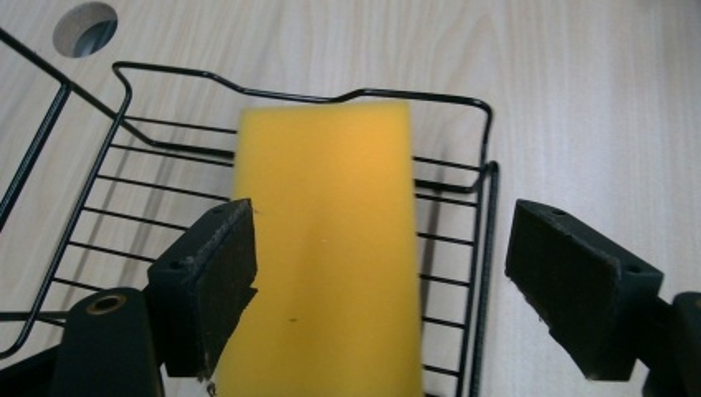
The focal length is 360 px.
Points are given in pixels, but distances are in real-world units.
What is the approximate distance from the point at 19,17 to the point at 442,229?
0.327 metres

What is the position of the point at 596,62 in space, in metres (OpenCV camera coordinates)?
(0.147, -0.082, 0.213)

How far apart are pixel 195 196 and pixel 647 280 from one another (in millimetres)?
200

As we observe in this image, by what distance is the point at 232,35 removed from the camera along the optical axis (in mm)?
240

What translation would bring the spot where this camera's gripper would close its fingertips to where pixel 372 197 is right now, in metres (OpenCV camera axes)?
(-0.002, -0.008, 0.017)

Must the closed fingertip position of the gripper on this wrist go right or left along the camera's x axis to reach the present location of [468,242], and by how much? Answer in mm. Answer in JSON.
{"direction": "right", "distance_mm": 51}

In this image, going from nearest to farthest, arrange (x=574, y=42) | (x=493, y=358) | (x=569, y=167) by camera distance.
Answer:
1. (x=493, y=358)
2. (x=569, y=167)
3. (x=574, y=42)

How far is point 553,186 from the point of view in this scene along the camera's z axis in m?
0.193

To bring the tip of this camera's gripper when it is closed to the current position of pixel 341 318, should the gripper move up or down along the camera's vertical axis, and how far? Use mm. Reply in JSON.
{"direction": "down", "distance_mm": 33}

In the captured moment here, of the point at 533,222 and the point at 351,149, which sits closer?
the point at 533,222

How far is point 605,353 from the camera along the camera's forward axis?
0.221 feet

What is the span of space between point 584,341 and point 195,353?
76 millimetres

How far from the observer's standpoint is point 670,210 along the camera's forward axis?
18.4cm

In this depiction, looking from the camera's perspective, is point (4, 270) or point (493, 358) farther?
point (4, 270)

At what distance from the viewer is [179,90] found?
0.225m

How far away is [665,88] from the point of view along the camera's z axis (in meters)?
0.204

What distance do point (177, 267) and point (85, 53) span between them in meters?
0.271

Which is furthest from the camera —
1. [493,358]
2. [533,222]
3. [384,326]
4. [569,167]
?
[569,167]

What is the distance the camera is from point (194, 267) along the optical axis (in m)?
0.066

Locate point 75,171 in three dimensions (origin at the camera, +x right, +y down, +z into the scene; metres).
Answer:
(-0.168, -0.017, 0.217)

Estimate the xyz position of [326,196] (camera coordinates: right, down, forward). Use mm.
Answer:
(-9, -1, 132)

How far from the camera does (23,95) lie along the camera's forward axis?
0.234 metres

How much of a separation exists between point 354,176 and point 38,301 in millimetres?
148

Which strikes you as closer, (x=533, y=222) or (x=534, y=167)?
(x=533, y=222)

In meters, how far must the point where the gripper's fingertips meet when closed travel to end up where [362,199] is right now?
0.019

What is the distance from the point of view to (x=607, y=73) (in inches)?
8.27

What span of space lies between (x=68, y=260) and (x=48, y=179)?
0.187 ft
